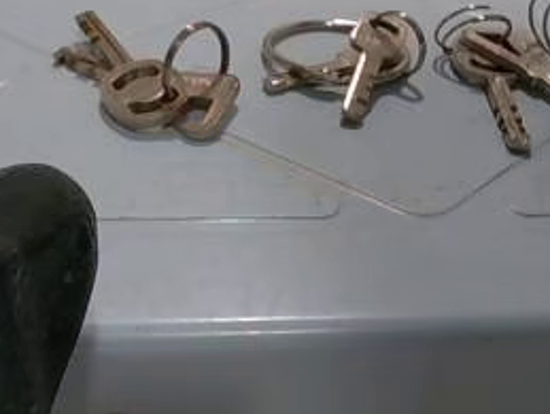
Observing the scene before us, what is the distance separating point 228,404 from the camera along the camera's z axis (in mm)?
163

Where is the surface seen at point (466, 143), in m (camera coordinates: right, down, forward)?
(0.047, -0.016, 0.213)

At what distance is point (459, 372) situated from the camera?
16.6cm

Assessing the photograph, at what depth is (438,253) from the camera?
17.8cm

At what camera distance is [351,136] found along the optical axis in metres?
0.212

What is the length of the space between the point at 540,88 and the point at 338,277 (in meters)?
0.102

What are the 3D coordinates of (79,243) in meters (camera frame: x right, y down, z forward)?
(-0.021, 0.004, 0.097)

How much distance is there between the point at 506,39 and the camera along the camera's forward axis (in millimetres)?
249

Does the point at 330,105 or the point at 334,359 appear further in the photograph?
the point at 330,105

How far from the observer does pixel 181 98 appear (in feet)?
0.699

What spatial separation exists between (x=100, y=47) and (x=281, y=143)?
60 millimetres

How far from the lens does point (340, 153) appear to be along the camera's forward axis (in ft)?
0.673

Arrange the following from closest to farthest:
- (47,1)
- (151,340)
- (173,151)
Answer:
(151,340), (173,151), (47,1)

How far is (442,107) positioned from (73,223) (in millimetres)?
150

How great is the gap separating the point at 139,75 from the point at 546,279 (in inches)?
4.44

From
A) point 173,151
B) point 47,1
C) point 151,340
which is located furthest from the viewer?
point 47,1

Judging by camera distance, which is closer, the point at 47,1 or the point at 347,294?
the point at 347,294

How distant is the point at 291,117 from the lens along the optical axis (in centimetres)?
21.7

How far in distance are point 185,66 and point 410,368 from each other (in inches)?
4.29

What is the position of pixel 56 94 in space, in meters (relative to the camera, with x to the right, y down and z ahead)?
(-0.055, -0.029, 0.217)

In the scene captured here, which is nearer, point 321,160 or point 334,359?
point 334,359

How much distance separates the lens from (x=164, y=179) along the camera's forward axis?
19.2cm

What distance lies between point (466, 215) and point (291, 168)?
0.133 ft
